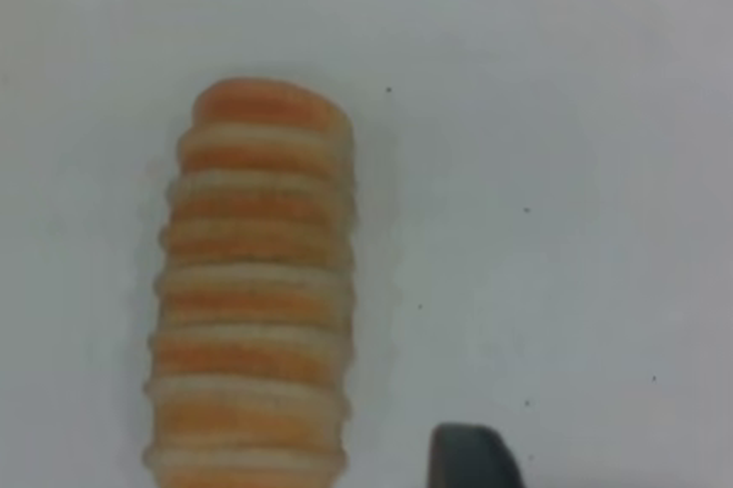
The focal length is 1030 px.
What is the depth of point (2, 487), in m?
0.341
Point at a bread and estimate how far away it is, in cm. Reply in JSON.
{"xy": [251, 341], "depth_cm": 30.5}
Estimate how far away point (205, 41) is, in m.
0.385
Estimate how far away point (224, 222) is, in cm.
31.9
